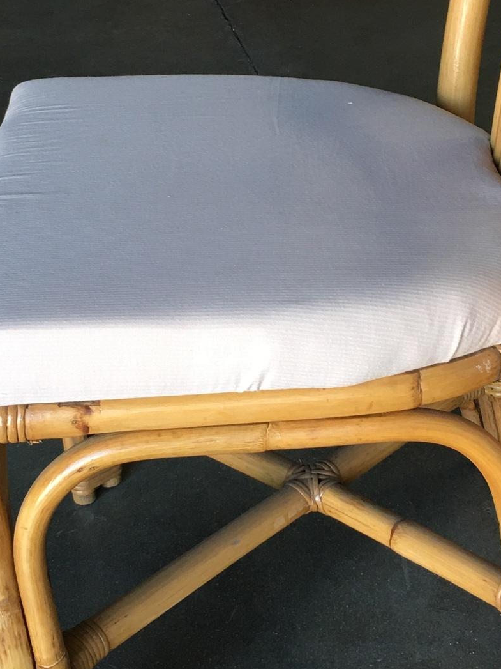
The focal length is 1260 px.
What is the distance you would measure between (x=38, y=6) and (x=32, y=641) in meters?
2.18

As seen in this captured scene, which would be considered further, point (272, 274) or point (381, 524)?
point (381, 524)

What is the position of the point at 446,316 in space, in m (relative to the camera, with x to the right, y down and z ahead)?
(0.13, -0.01, 0.84)

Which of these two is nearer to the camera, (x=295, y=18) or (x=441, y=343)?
(x=441, y=343)

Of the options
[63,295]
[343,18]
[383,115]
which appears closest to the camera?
[63,295]

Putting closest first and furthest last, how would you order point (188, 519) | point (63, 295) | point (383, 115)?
point (63, 295)
point (383, 115)
point (188, 519)

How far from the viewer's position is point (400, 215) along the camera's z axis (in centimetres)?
89

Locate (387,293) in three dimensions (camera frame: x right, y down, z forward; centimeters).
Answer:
(9, -3, 82)

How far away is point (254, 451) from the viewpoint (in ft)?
2.90

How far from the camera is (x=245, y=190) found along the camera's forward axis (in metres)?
0.92

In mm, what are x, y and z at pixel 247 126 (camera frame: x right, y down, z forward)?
(-3, -169, 1016)

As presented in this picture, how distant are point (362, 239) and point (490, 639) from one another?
48cm

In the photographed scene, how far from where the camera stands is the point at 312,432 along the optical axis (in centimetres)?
86

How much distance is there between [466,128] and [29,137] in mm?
372

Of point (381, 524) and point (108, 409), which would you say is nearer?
point (108, 409)

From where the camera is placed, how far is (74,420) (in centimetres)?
83

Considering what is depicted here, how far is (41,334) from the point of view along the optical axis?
0.79m

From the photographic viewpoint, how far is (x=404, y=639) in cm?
117

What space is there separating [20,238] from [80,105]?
0.78ft

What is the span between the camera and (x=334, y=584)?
4.07 ft

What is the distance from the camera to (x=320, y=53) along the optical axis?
247 centimetres

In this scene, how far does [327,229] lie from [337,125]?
19 cm

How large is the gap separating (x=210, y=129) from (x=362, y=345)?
0.28 meters
